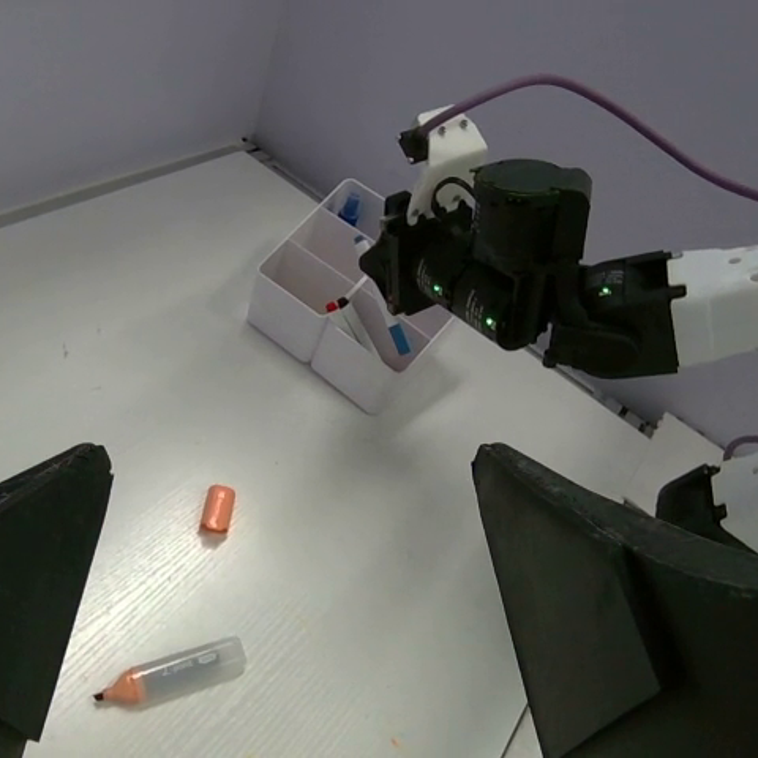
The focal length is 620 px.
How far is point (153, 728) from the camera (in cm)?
40.2
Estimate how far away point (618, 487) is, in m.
0.68
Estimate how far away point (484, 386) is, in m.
0.73
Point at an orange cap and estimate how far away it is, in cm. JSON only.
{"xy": [220, 501], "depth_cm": 51.1}
